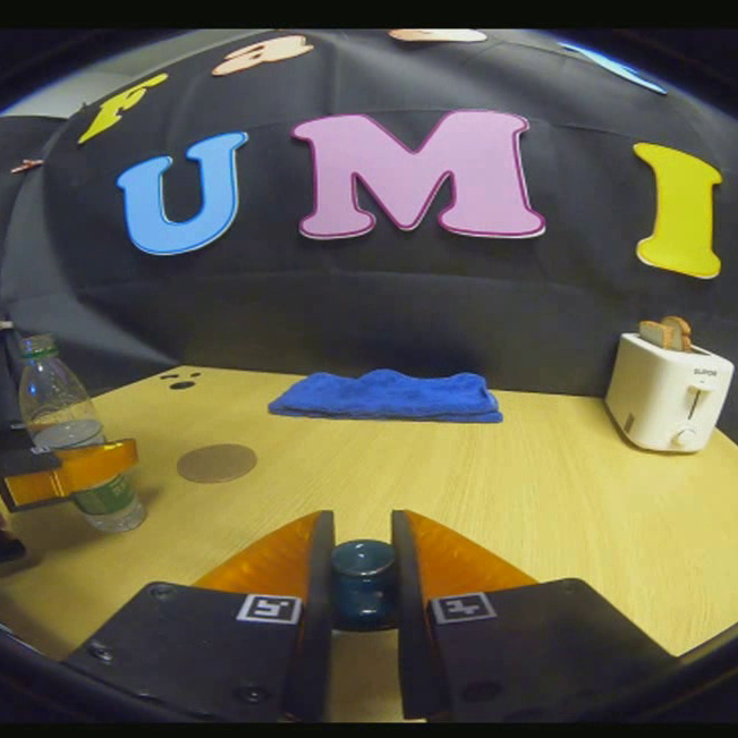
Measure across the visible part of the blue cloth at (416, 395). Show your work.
Real size ≈ 33.7 cm
Opposite edges: (286, 391), (495, 398)
Size in the image = √((495 − 286)² + (398 − 391)²) = 209 px
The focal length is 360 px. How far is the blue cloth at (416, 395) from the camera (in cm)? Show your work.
Depth = focal length × real size / size in the image = 360 × 33.7 / 209 = 58.0 cm
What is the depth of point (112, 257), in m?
0.680
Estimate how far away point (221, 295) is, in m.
0.660
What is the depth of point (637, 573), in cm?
19.4
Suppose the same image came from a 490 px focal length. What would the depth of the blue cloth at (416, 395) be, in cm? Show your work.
Depth = focal length × real size / size in the image = 490 × 33.7 / 209 = 79.0 cm
